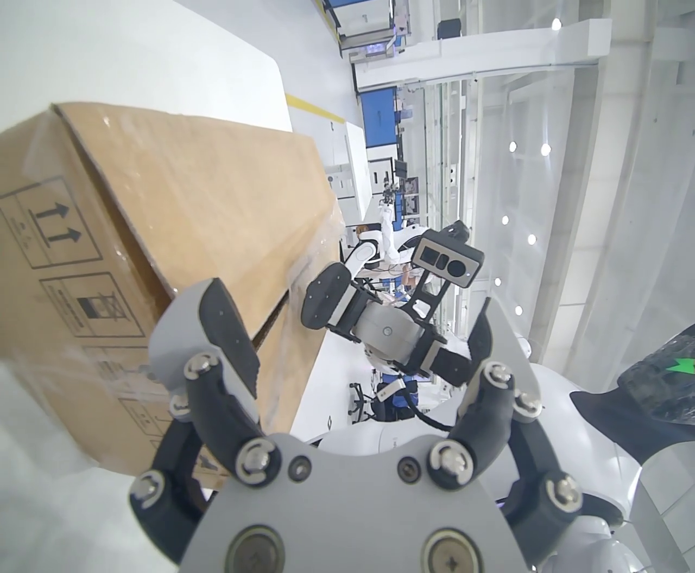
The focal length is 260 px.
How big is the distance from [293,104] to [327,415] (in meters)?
3.427

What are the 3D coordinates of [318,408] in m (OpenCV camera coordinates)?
(-0.408, 1.393, 2.921)

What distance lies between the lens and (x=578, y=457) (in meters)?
0.378

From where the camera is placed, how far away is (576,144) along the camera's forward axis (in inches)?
165.65

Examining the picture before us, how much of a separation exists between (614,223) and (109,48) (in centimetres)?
599.3

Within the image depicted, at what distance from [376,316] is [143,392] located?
6.78 inches

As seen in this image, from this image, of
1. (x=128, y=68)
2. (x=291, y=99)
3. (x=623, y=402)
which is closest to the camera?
(x=128, y=68)

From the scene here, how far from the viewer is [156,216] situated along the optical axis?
10.9 centimetres

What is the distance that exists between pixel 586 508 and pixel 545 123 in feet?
20.849

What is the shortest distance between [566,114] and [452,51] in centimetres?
230.2

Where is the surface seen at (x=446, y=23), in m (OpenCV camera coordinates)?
(1.704, -4.927, 4.506)

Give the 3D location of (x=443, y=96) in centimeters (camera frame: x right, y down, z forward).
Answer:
(198.7, -427.3, 567.4)

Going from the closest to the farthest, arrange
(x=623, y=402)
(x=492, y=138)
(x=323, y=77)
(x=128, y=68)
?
(x=128, y=68) → (x=623, y=402) → (x=323, y=77) → (x=492, y=138)

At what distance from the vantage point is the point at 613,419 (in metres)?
0.418

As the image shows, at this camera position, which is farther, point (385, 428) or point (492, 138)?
point (492, 138)

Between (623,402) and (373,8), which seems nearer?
(623,402)

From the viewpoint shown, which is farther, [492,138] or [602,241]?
[492,138]

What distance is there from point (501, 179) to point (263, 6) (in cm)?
579.9

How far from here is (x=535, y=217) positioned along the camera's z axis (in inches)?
213.23

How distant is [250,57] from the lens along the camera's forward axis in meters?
0.479

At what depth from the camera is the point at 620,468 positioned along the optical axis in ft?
1.216

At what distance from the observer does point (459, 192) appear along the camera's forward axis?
6222 mm

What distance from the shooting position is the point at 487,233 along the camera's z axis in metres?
6.562
